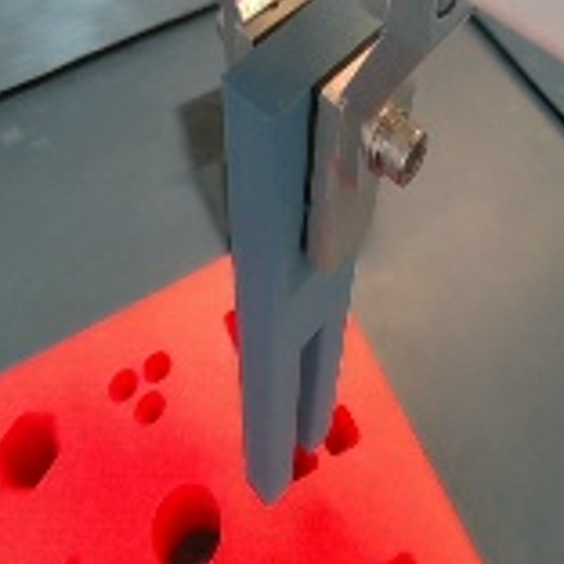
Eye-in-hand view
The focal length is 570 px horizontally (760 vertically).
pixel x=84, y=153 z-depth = 18.7 inches.
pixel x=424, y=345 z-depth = 15.1 inches.
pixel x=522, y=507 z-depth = 13.0 inches.
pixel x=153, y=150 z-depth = 18.8 inches.
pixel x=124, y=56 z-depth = 21.1 inches.
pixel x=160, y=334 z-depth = 13.0 inches.
